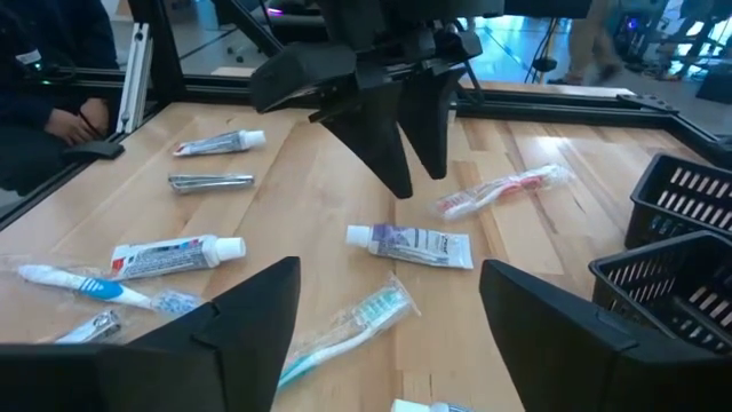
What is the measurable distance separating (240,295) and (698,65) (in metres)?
4.660

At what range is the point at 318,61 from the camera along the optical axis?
170 mm

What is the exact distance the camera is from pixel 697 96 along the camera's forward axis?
313.6cm

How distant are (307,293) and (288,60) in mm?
162

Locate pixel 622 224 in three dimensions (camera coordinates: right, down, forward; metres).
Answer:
(0.244, 0.016, 0.346)

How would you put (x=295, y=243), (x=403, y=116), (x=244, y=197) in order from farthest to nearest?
(x=244, y=197), (x=295, y=243), (x=403, y=116)

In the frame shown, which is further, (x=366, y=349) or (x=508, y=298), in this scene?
(x=366, y=349)

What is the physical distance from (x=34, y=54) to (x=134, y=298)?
54.5 centimetres

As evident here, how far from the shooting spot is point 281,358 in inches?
3.58

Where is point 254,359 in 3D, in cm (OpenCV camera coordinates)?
(-2.1, 3.0, 7.3)

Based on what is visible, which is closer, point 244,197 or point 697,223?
point 697,223

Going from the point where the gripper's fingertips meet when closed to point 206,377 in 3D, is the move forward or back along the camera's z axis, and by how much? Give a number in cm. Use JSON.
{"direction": "back", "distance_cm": 5.3}

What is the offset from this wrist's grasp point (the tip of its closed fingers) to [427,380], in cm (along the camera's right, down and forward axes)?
(2.8, 8.3, 10.9)

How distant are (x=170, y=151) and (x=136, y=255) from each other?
0.189m

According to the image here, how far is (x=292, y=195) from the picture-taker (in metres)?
0.367

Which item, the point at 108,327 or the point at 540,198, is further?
the point at 540,198

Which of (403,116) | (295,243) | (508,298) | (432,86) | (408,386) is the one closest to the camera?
(508,298)

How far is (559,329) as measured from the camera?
7.0cm

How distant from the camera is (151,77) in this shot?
1.708ft

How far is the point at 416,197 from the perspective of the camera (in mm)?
372

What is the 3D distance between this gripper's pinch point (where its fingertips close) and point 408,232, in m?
0.188

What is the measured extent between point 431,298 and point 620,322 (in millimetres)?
206

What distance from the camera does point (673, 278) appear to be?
0.261 meters

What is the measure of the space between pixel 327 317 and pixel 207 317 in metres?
0.191

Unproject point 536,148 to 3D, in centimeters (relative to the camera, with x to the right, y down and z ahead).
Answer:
(22.0, -7.6, 46.8)

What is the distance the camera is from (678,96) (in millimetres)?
3114

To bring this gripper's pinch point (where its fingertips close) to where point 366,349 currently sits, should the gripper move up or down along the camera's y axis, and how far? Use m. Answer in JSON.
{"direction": "down", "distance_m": 0.070}
